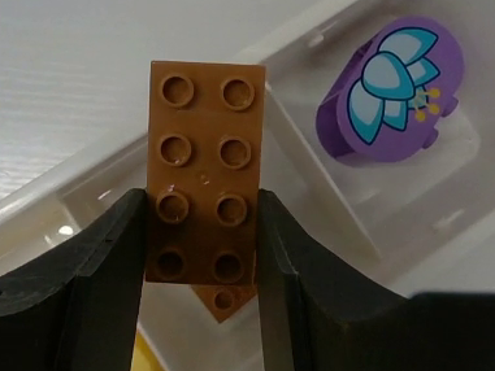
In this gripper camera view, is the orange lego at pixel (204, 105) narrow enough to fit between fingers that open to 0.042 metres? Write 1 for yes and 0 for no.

1

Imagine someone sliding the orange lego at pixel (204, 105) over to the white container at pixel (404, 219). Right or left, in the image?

right

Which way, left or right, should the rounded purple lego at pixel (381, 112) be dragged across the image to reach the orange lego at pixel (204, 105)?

left

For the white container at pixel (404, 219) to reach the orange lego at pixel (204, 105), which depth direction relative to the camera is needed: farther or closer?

closer

